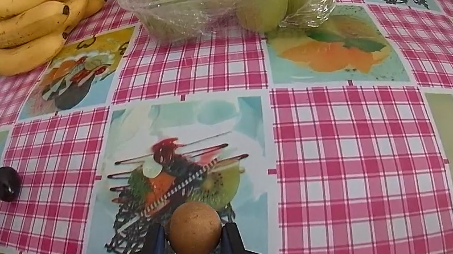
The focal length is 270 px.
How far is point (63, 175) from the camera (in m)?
0.20
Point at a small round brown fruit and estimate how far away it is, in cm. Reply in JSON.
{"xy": [194, 223], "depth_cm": 11.3}
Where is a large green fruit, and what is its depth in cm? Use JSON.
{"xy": [261, 9], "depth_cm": 18.2}
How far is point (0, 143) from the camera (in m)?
0.24
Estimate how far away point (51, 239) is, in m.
0.17
